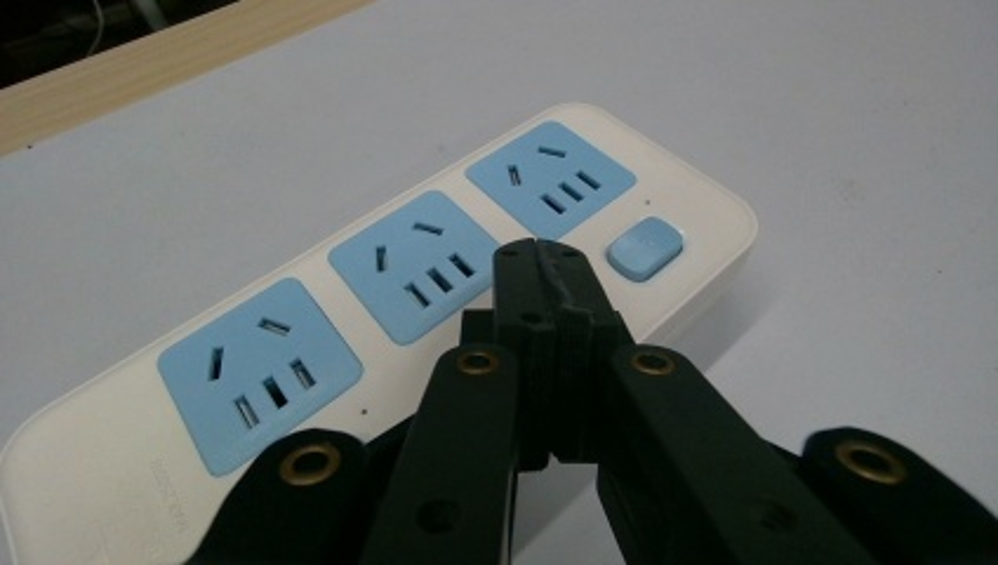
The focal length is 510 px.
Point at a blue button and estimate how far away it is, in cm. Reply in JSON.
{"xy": [646, 248], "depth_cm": 11.9}
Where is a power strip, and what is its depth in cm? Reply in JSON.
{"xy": [309, 354], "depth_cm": 10.8}
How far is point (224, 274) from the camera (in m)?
0.158
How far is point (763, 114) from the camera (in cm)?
19.1
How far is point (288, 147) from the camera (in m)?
0.191
